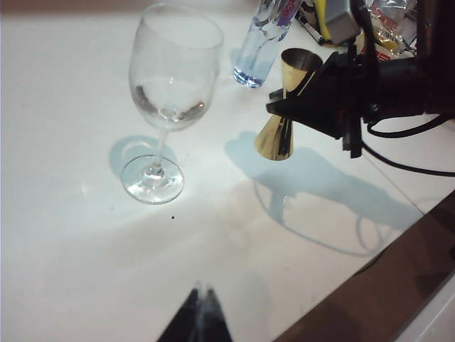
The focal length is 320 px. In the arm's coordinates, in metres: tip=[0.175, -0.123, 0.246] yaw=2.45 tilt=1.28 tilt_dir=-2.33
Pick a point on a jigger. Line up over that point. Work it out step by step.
Jigger: pixel (276, 140)
Spot straight below the gripper: below the image
Gap right in the image ≈ 0.098 m
Gap up in the image ≈ 0.268 m
Image right, in the arm's axes = (cos(yaw), sin(yaw)) = (cos(2.45), sin(2.45)) = (-0.770, 0.638)
Image up, in the arm's axes = (-sin(yaw), cos(yaw)) = (-0.638, -0.770)
Move = gap right * image right + gap up * image up = 0.098 * (-0.770, 0.638) + 0.268 * (-0.638, -0.770) = (-0.246, -0.144) m
Target = tip + move = (0.175, -0.123) + (-0.246, -0.144) = (-0.071, -0.267) m
Distance to move = sqrt((-0.246)^2 + (-0.144)^2) = 0.285 m
Lined up to begin with (within 0.02 m)? 0.285 >= 0.02, so no
